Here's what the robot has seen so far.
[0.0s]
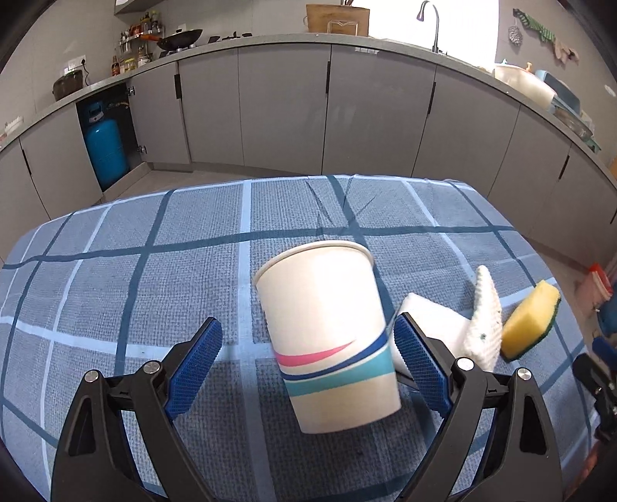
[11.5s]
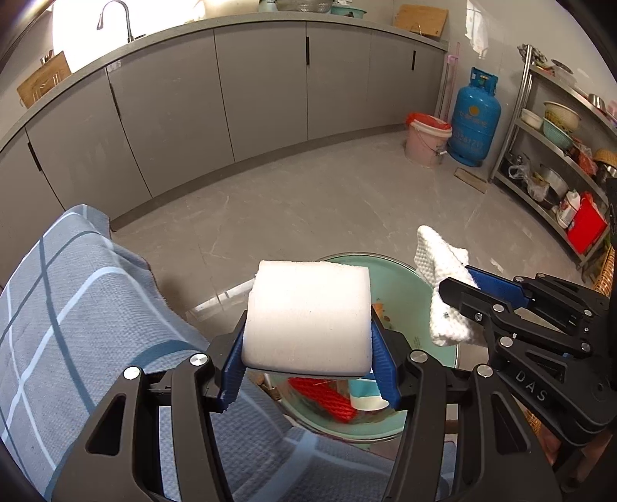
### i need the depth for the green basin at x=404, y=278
11.0 inches

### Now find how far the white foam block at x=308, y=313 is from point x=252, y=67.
40.6 inches

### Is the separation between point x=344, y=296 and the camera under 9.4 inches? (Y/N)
Y

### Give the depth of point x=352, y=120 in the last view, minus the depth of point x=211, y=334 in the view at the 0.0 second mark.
43.4 inches

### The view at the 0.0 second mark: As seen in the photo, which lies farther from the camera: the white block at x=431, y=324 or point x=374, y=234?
Point x=374, y=234

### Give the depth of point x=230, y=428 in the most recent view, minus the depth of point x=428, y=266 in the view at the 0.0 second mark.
-4.2 inches

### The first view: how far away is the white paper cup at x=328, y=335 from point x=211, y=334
2.1 inches

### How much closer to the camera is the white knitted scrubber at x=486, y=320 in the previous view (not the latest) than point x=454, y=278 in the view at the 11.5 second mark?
1.0 inches

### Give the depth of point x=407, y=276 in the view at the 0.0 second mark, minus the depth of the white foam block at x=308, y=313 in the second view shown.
3.5 inches

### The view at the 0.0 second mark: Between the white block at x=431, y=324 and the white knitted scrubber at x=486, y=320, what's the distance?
1.5 inches

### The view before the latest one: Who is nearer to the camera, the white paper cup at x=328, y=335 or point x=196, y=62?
The white paper cup at x=328, y=335

